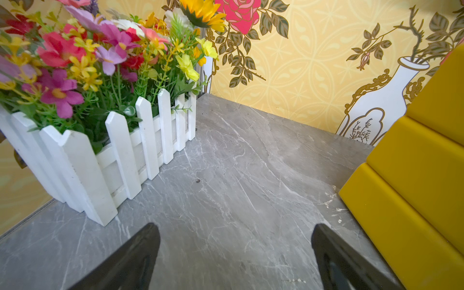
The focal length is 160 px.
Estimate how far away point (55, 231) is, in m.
0.18
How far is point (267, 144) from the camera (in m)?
0.37
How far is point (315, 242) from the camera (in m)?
0.09
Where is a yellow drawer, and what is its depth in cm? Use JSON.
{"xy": [419, 251], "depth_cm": 18.1}
